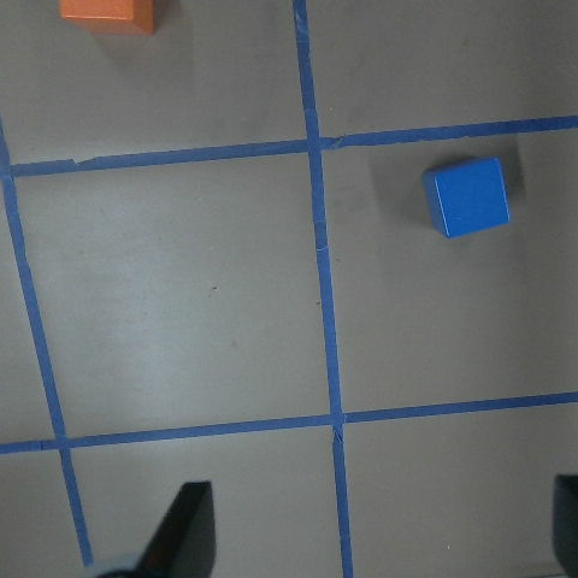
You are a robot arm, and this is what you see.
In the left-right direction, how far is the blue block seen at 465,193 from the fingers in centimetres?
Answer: Right by 8.0 cm.
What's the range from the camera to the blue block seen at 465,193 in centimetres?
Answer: Approx. 40.8 cm.
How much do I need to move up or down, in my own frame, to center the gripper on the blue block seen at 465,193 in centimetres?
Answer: Up by 9.9 cm.
